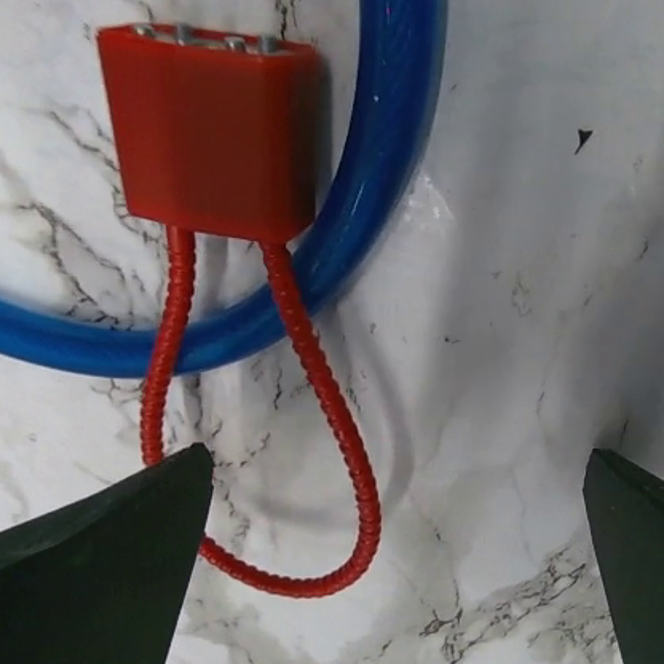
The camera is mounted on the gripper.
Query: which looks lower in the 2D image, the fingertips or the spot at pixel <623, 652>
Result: the spot at pixel <623, 652>
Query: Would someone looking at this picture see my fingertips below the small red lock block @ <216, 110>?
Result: yes
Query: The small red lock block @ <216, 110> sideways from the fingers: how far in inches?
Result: left: 1.0
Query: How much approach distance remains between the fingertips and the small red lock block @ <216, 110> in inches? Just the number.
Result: 0.6
